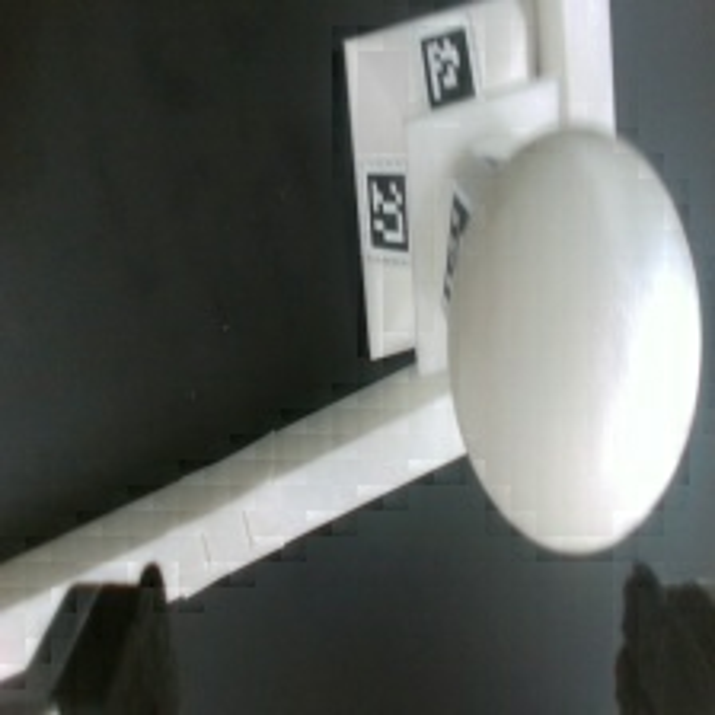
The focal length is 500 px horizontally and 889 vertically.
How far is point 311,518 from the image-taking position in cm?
24.5

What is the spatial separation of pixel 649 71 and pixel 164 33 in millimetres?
231

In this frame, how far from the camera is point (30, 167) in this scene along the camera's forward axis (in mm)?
227

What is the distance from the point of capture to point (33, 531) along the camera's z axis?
0.262m

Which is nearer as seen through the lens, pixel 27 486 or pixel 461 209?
pixel 461 209

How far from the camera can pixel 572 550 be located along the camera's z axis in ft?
0.418

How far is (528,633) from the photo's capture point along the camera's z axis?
31.1 cm

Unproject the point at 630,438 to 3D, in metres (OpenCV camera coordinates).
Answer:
(0.062, 0.011, 0.116)

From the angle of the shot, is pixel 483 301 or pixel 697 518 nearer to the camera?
pixel 483 301

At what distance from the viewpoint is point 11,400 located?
0.247m

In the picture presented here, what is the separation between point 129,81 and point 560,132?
0.185m

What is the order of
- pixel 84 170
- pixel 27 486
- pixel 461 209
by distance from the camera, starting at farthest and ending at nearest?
pixel 27 486 → pixel 84 170 → pixel 461 209

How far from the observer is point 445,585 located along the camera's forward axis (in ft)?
0.978

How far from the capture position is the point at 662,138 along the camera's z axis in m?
0.257

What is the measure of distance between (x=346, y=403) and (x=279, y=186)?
0.229 feet

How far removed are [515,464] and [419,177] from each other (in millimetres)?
82

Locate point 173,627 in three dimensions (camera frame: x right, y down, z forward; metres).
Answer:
(-0.106, 0.087, 0.283)
